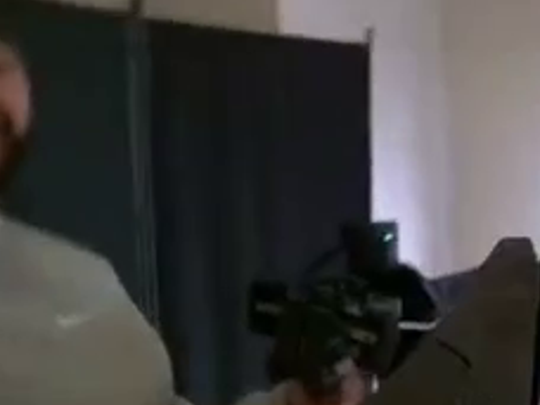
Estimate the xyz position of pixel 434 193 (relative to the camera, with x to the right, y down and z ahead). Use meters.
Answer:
(0.674, -0.035, 3.132)

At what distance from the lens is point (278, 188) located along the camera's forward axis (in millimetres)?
2559

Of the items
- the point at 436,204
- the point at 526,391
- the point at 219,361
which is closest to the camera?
the point at 526,391

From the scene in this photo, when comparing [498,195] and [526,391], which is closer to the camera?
[526,391]

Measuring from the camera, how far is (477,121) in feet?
10.456

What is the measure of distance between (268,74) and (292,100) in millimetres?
120

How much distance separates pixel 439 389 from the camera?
6.4cm

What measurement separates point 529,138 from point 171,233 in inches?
60.52

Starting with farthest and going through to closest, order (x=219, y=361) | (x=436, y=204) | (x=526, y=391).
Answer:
1. (x=436, y=204)
2. (x=219, y=361)
3. (x=526, y=391)

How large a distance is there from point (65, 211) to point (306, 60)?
950 millimetres

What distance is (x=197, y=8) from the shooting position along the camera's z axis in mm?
2725

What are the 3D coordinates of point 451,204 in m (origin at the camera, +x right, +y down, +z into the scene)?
(0.760, 0.015, 3.198)

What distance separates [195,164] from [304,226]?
0.451 meters

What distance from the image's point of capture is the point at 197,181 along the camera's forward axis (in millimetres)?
2384

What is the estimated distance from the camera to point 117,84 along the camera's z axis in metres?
2.237

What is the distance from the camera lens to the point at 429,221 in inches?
121.96

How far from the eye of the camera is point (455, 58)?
323.0 cm

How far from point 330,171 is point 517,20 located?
108.7 cm

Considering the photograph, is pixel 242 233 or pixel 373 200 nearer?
pixel 242 233

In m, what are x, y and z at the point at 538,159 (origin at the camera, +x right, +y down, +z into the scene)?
(1.093, -0.167, 3.021)

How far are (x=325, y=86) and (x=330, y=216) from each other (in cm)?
45.2

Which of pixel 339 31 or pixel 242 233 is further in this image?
pixel 339 31

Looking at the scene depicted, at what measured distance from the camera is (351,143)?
2.773 metres
